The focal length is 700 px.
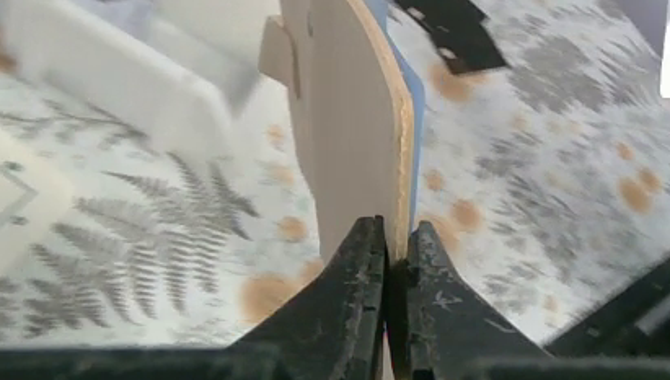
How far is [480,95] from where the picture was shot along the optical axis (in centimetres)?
64.5

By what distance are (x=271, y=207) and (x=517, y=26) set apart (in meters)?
0.392

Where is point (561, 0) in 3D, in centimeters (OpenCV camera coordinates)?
(27.1, -22.6, 80.3)

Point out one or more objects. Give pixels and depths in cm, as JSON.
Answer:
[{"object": "card holder", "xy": [351, 95], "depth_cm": 14.8}]

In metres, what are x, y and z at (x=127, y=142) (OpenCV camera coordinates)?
(-0.131, -0.031, 0.463)

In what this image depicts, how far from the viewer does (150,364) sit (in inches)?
1.39

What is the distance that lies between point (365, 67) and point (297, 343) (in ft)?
0.219

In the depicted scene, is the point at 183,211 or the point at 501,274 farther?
the point at 501,274

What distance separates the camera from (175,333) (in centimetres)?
41.5

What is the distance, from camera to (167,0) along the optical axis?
511mm

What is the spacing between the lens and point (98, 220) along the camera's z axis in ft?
1.407

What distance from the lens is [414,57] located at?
0.631 metres

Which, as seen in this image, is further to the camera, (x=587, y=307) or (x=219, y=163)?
(x=587, y=307)

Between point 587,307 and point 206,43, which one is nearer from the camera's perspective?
point 206,43

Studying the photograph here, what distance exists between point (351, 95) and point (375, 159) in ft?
0.070

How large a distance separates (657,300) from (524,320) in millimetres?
166

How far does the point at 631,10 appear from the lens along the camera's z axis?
870mm

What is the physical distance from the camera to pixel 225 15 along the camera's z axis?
1.644ft
